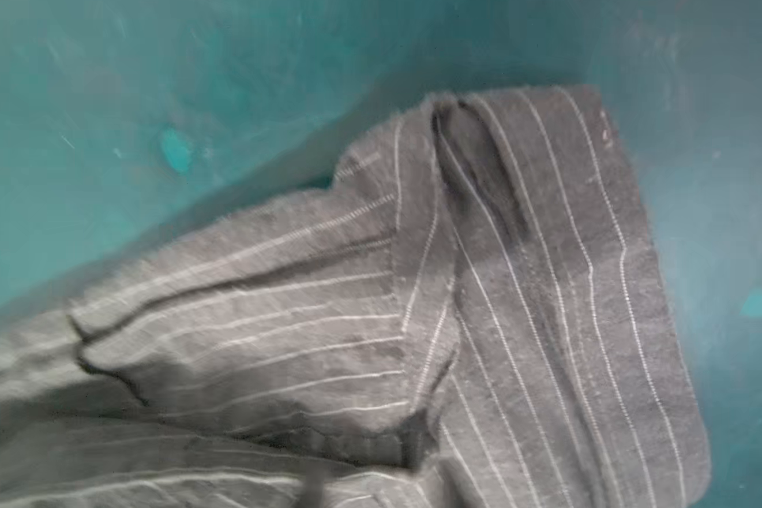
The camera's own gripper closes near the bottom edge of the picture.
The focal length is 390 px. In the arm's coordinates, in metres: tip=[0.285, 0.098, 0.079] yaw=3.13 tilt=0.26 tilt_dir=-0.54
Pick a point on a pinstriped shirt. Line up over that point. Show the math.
Pinstriped shirt: pixel (406, 317)
Going straight down, the gripper lands at: (393, 352)
Gap right in the picture ≈ 0.005 m
Gap up in the picture ≈ 0.016 m
Picture right, in the arm's axes = (cos(yaw), sin(yaw)) = (cos(3.13), sin(3.13)) = (-1.000, 0.012)
Picture up, in the arm's axes = (-sin(yaw), cos(yaw)) = (-0.012, -1.000)
Move = gap right · picture right + gap up · picture up = 0.005 · (-1.000, 0.012) + 0.016 · (-0.012, -1.000) = (-0.005, -0.016) m
Goal = tip + move = (0.285, 0.098) + (-0.005, -0.016) = (0.280, 0.082) m
Distance to move = √((-0.005)² + (-0.016)²) = 0.017 m
Already lined up (within 0.02 m)? 0.017 < 0.02, so yes
